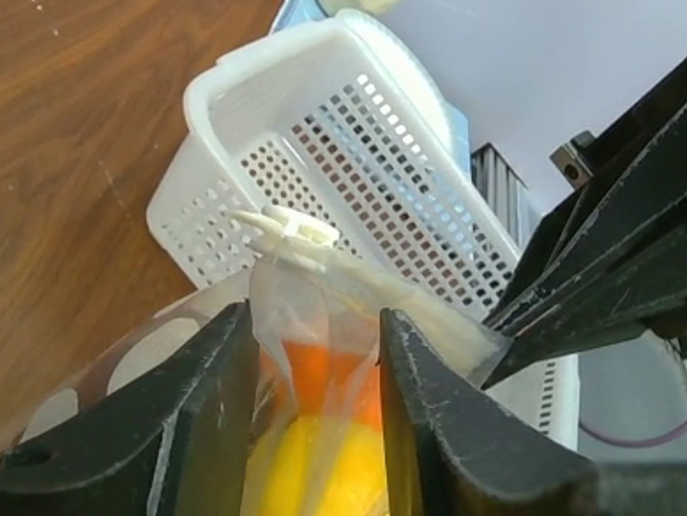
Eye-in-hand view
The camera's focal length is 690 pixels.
Figure out the depth difference between the surface at column 29, row 212 and the closer surface at column 186, row 359
A) 0.263 metres
B) 0.126 metres
A
does the camera sit more than 0.3 metres from the surface at column 297, row 15
A) No
B) Yes
B
Kindly provide the distance between the surface at column 181, row 83 and the surface at column 29, row 212.
A) 0.058 metres
B) 0.192 metres
C) 0.105 metres
B
Is the surface at column 417, row 389 less than 0.14 metres from the camera?
A) No
B) Yes
B
Can you tell how far the surface at column 604, row 166 is from the camera?
A) 0.404 metres
B) 0.231 metres
B
I'd like to know the distance between the surface at column 297, row 15 and the surface at column 186, row 359.
A) 1.291 metres
B) 0.351 metres
C) 2.473 metres
D) 0.673 metres
D
